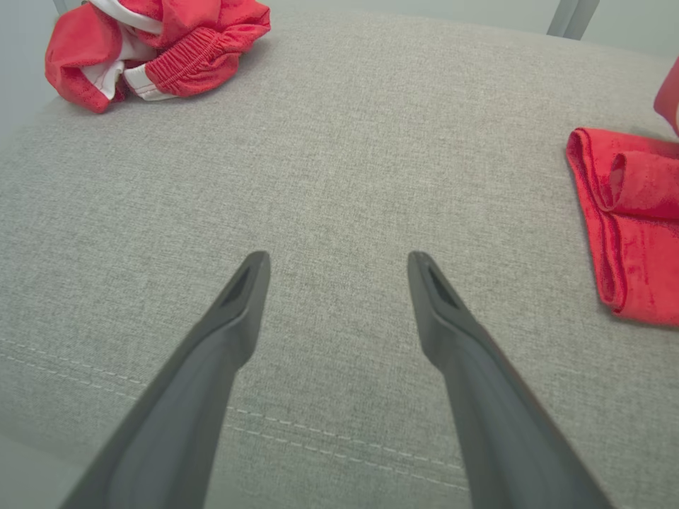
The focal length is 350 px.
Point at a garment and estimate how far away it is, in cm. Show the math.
Position in the image: (172, 43)
Edges: (45, 56), (238, 56)
Span in pixels = 238 - 45 = 193 px
Physical span ≈ 13.2 cm
Distance = focal length · physical span / span in pixels = 350 · 13.2 / 193 = 23.9 cm
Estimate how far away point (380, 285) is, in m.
0.162
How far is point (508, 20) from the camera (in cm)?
60.1
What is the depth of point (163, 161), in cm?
20.4
